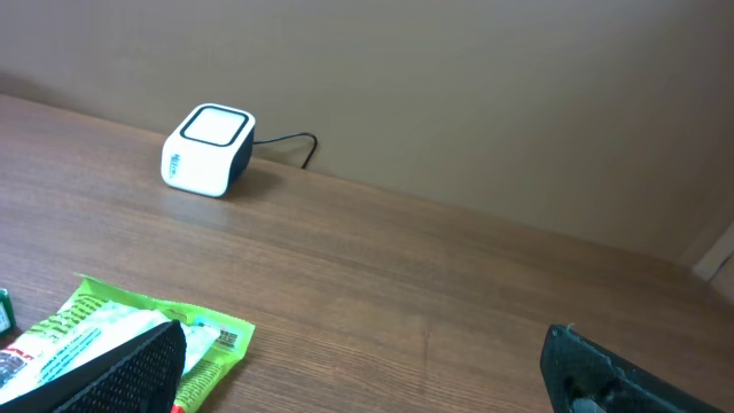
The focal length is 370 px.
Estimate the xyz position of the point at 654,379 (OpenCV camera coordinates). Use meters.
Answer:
(0.052, 0.031, 0.065)

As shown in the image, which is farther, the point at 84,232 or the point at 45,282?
the point at 84,232

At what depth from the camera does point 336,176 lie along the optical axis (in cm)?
63.1

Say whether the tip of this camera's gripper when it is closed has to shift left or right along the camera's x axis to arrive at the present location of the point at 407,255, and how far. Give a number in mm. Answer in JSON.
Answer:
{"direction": "right", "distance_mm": 55}

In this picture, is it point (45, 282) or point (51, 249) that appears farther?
point (51, 249)

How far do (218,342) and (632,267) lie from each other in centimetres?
60.4

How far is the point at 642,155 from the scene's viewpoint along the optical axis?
559 mm

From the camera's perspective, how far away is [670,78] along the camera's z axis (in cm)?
51.1

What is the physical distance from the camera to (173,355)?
0.090 metres

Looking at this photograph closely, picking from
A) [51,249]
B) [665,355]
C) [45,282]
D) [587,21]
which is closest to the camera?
[45,282]

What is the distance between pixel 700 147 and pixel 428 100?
40.6 cm

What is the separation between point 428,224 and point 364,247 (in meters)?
0.133

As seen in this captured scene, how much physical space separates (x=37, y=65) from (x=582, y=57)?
84.9cm

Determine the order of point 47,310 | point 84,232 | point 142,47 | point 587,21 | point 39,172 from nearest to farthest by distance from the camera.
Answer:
point 47,310, point 84,232, point 39,172, point 587,21, point 142,47

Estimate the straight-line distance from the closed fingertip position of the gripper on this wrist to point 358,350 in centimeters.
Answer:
23.8

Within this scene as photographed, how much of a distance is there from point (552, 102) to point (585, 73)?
2.17 inches

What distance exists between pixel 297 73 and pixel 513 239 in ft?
1.362

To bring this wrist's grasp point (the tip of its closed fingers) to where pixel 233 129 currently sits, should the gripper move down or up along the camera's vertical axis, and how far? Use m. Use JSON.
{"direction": "up", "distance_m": 0.138}

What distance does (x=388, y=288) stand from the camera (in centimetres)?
39.8

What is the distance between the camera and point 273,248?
1.366 ft

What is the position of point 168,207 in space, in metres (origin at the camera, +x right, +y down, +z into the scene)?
(-0.233, 0.002, 0.441)

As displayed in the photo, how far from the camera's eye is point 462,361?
1.082 ft

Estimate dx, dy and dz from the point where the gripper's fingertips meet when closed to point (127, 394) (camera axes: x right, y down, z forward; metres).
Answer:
(-0.047, 0.003, -0.021)

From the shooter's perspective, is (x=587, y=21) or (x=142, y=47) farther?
(x=142, y=47)

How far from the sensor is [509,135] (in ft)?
1.867

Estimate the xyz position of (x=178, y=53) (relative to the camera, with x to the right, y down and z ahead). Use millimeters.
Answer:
(-288, -236, 574)

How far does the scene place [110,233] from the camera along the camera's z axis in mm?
377
